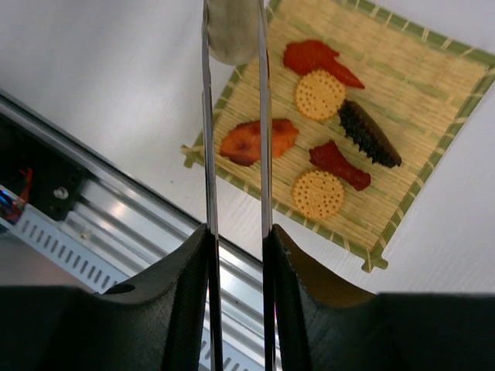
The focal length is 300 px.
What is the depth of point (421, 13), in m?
0.277
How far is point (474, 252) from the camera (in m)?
0.283
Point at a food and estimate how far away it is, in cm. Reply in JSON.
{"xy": [327, 158], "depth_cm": 27.5}
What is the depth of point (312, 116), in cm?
28.4
